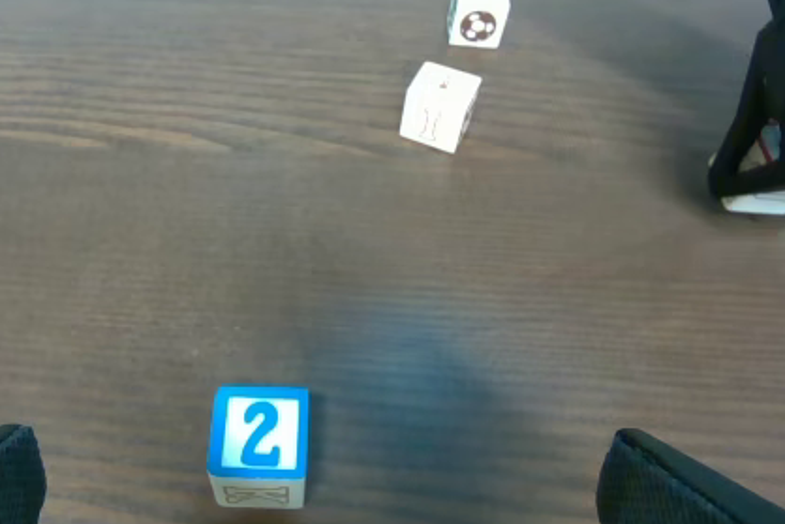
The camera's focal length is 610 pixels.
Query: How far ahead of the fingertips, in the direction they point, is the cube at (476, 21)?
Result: 31.2 cm
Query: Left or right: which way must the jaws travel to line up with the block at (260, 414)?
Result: Left
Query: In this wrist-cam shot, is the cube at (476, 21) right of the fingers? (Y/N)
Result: Y
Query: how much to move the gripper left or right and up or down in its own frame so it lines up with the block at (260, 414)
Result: 1.7 cm left / 5.9 cm down
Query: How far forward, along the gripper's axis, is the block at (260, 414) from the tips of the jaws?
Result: 7.7 cm
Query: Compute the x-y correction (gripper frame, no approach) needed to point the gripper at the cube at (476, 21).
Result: 9.5 cm right / 3.2 cm up
